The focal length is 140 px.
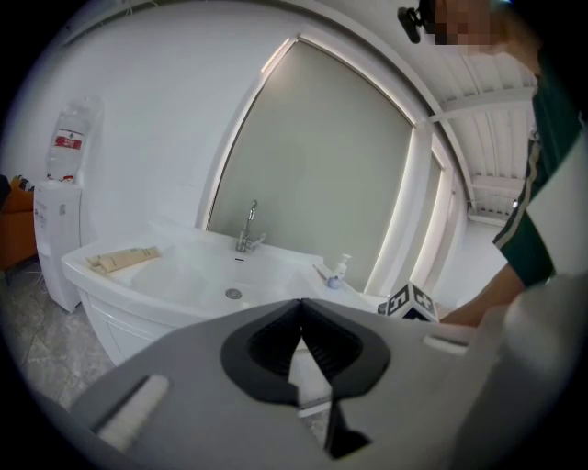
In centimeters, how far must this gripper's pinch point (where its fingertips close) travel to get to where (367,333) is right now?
6.3

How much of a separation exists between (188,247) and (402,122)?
217.5 centimetres

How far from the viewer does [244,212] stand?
2.686ft

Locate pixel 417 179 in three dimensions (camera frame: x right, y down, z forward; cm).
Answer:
(122.3, -54.8, 107.7)

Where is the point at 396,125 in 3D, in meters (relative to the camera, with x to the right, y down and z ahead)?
(1.047, -1.137, 1.031)

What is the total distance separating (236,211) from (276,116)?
67.4 centimetres

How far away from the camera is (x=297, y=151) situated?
82.6 cm

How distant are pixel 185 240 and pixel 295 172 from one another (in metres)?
0.739

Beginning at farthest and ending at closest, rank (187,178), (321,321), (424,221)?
1. (424,221)
2. (187,178)
3. (321,321)

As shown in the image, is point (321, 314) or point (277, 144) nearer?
point (321, 314)

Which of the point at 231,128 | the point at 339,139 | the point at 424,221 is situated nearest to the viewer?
the point at 231,128

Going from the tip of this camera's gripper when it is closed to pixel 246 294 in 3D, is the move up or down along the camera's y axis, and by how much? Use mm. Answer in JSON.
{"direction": "down", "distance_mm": 215}

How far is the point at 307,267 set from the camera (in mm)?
792

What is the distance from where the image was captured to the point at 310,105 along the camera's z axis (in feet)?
2.531

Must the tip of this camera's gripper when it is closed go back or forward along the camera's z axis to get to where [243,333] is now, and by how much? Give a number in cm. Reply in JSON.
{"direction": "back", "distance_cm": 5.6}

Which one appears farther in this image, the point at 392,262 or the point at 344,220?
the point at 392,262

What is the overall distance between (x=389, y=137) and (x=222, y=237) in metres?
1.637

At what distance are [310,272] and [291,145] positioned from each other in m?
0.794

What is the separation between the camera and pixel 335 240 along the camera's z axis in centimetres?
107.4

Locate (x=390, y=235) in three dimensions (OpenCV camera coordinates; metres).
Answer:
(0.963, 0.018, 1.248)

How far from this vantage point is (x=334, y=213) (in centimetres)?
101.6

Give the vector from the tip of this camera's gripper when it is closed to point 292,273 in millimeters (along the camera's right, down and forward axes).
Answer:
(-27, 154, 600)

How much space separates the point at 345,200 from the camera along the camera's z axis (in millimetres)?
1023

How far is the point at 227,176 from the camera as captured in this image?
74.1 centimetres

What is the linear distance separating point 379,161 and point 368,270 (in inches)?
41.94

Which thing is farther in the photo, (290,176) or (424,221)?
(424,221)

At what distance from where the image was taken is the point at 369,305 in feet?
1.640
